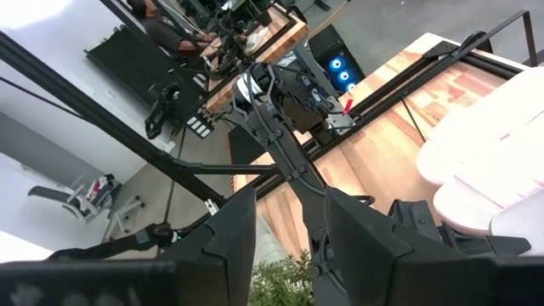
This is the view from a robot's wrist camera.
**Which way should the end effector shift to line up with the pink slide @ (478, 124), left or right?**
right

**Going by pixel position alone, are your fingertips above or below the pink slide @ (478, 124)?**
below

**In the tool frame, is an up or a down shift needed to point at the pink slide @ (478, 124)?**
down

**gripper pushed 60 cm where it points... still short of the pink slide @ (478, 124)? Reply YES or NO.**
NO

